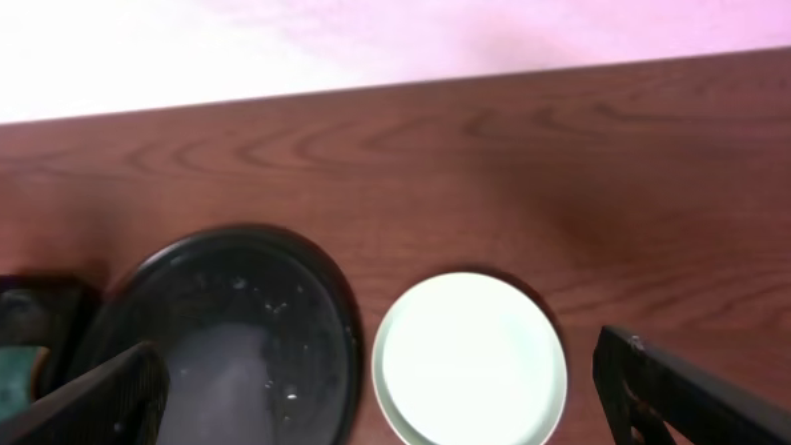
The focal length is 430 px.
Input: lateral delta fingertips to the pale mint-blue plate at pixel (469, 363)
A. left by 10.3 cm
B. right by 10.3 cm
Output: B.
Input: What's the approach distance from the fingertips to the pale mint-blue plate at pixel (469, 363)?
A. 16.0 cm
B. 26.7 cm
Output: B.
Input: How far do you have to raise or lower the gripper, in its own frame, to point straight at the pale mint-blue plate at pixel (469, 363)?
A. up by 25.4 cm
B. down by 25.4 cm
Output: B.
